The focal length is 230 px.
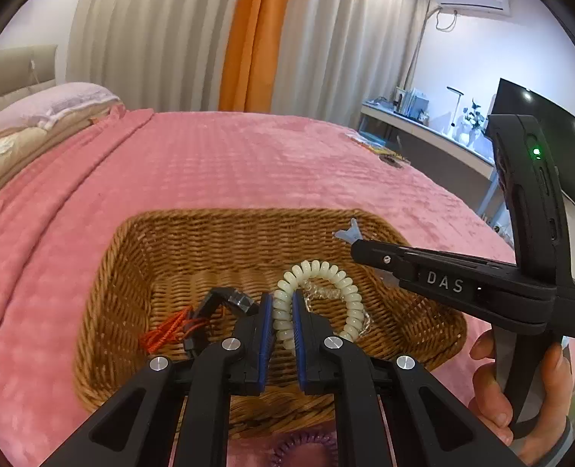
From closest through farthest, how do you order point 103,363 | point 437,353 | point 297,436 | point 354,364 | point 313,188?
point 354,364 < point 103,363 < point 297,436 < point 437,353 < point 313,188

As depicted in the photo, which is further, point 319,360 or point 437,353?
point 437,353

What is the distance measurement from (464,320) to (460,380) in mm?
84

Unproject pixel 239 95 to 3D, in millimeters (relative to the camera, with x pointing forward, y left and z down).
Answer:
(1562, 365, -1069)

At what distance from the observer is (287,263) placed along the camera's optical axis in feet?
0.820

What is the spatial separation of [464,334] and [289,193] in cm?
32.8

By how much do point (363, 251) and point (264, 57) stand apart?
1.886 metres

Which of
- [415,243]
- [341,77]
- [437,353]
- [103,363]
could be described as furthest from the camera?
[341,77]

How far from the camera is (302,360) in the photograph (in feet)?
0.233

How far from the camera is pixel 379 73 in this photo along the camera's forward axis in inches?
67.88

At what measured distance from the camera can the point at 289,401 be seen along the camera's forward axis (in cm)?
9.7

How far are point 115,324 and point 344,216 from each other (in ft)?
0.799

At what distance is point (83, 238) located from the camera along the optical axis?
22.2 centimetres

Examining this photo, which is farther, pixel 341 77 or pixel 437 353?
pixel 341 77

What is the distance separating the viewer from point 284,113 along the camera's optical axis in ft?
5.871

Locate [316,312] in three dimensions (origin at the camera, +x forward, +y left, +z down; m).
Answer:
(0.193, -0.025, 0.068)

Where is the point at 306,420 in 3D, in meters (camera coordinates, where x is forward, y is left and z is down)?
(0.089, -0.010, 0.092)

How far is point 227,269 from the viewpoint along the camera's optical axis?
23.0 centimetres

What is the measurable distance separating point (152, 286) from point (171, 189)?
217mm

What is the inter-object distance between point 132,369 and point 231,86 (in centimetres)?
189.4

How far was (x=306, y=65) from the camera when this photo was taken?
1.569m

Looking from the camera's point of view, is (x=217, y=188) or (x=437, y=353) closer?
(x=437, y=353)

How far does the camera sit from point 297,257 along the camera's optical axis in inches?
9.94
